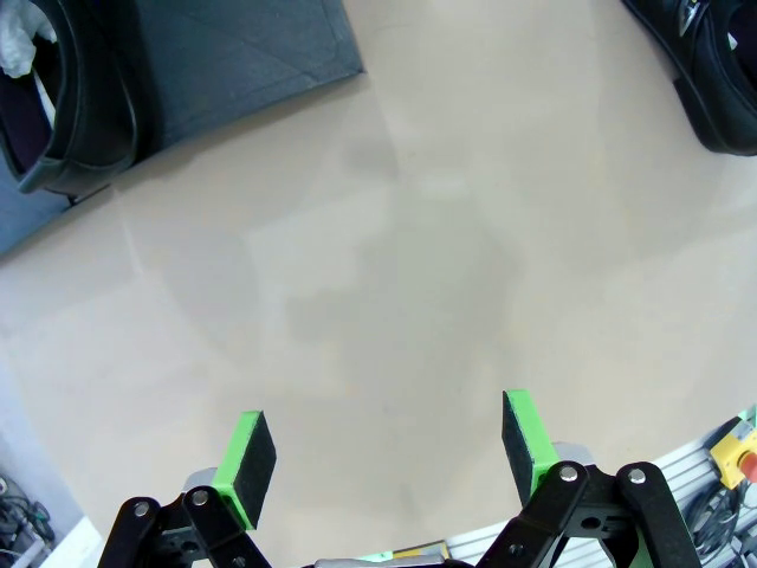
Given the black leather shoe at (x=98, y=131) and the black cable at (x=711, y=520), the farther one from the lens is the black cable.
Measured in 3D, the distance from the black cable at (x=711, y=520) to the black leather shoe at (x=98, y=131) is 88.9 cm.
